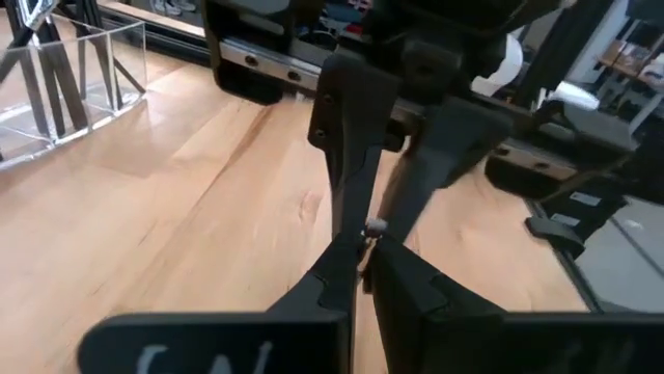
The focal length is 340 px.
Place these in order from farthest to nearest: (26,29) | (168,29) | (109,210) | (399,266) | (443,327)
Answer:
(168,29) → (26,29) → (109,210) → (399,266) → (443,327)

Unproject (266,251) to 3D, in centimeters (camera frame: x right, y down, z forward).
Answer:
(-4.8, 4.3, 23.7)

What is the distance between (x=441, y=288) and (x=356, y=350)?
0.149 m

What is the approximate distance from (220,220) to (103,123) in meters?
0.165

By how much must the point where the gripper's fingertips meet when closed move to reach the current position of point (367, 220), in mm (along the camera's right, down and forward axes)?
(2, -8, 12)

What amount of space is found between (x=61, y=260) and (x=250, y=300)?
0.362 feet

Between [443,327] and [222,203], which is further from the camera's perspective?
[222,203]

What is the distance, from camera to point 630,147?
0.133 metres

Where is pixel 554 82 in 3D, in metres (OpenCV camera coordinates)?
(0.289, -0.141, 0.438)

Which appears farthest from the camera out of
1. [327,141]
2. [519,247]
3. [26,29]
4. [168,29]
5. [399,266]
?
[168,29]

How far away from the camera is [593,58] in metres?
3.897

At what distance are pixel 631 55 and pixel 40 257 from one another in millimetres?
4862

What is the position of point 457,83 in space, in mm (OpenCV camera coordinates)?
(48, -42, 132)

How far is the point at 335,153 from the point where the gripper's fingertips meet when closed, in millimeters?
49

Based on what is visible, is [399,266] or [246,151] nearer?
[399,266]

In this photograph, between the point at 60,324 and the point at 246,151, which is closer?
the point at 60,324

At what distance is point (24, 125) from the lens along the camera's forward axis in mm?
260

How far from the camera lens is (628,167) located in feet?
1.701

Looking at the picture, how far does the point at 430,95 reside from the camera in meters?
0.132

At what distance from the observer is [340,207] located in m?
0.123

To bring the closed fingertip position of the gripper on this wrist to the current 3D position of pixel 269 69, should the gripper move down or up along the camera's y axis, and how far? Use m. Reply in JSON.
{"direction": "up", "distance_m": 0.072}

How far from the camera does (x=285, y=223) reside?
0.266 meters

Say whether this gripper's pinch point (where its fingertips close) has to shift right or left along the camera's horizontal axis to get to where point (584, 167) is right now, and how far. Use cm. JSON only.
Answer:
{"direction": "right", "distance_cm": 10.1}

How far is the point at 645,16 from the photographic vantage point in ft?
11.053

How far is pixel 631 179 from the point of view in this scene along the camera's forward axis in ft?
1.678

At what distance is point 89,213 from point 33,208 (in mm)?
31
